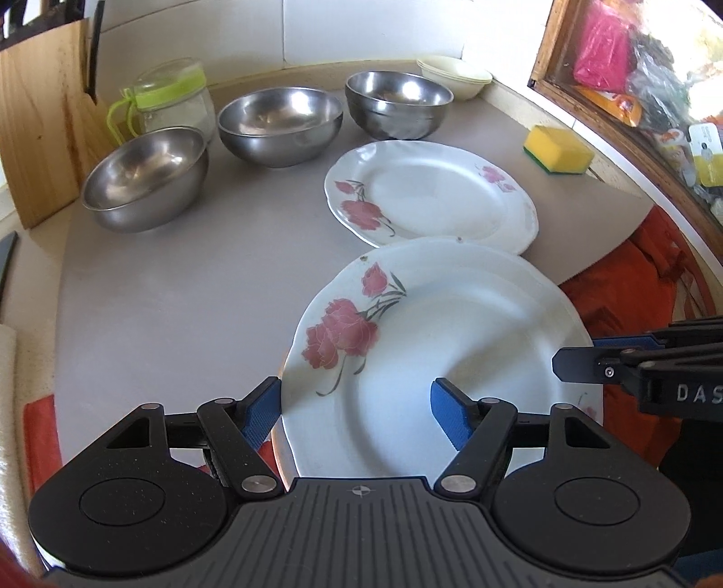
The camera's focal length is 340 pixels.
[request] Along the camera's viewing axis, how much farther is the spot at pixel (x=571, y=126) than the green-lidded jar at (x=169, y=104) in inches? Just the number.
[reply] 4.4
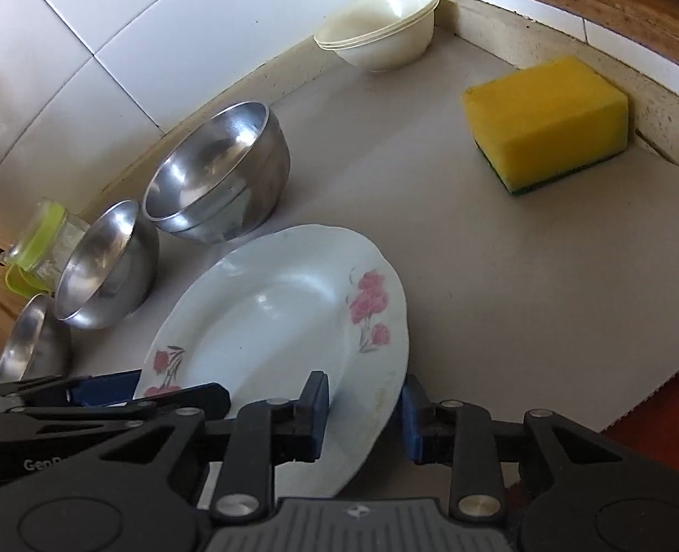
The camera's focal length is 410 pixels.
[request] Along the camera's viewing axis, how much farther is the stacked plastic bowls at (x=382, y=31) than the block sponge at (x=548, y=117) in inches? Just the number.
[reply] 4.6
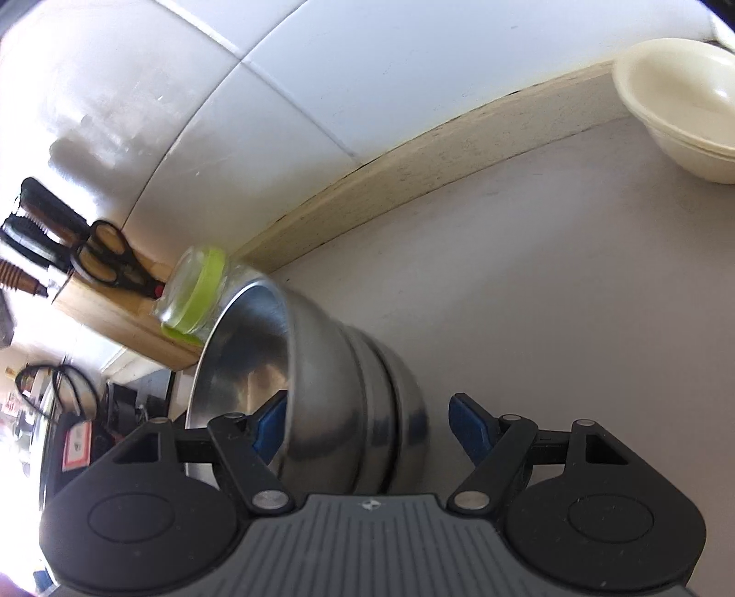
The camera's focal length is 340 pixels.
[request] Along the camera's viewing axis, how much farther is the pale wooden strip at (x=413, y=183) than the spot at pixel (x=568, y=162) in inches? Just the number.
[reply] 2.7
